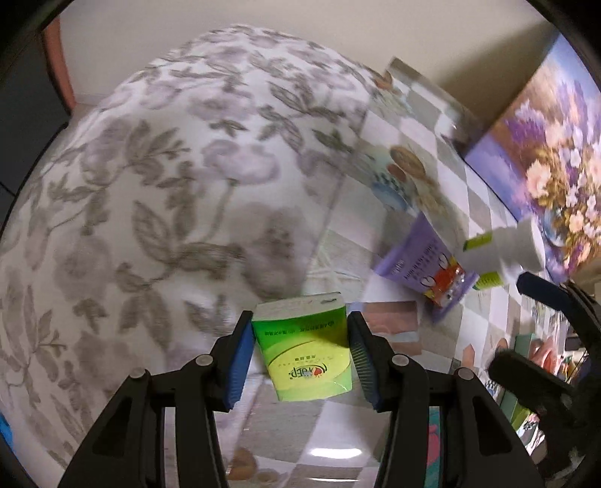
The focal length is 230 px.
The depth of the spot at 344,66 is 27 centimetres.
Seen from the camera, the spot at 458,343 lies at a depth of 19 centimetres.
The distance between the lens and the spot at 223,414 is 13 centimetres.
